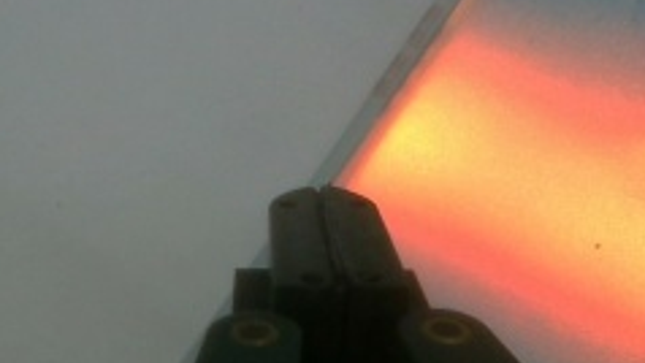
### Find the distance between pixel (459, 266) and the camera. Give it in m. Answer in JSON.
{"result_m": 0.122}

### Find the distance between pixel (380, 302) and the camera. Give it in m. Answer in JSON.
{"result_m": 0.077}

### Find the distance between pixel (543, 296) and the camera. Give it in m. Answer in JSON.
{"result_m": 0.118}

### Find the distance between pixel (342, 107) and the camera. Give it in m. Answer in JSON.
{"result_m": 0.135}

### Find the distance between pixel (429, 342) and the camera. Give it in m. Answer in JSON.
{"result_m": 0.070}

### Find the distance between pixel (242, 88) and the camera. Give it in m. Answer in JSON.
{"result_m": 0.140}

